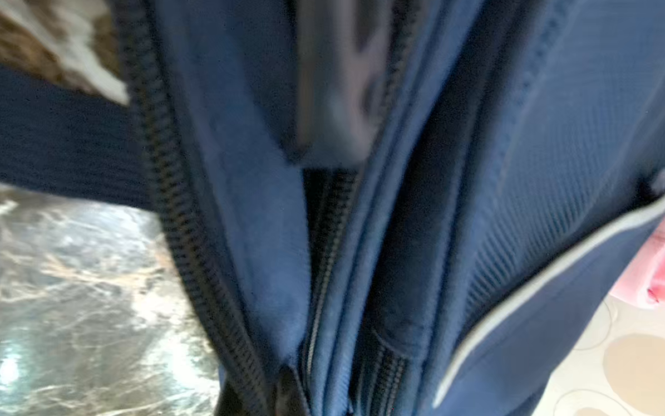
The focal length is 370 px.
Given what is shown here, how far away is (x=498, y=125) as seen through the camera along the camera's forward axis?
74 millimetres

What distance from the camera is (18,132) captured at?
0.069 metres

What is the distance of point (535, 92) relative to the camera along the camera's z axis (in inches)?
2.91

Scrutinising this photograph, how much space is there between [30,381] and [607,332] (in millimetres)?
806

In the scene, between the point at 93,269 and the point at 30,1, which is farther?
the point at 93,269

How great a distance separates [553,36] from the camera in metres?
0.071

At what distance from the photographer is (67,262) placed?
96 mm

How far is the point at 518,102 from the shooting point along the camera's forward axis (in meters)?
0.073

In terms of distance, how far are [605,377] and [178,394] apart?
745mm

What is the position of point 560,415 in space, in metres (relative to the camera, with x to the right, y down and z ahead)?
(0.357, 0.309, 0.728)

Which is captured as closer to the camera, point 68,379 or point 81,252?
point 81,252

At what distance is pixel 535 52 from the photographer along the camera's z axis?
0.070 meters

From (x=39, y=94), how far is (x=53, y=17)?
16 millimetres

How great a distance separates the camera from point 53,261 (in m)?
0.093

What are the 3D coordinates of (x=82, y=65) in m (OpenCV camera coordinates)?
(-0.056, -0.030, 0.073)

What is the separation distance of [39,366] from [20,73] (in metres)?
0.090

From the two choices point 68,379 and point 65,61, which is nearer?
point 65,61

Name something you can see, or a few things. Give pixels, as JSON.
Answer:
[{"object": "zipper teeth", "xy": [185, 210]}]
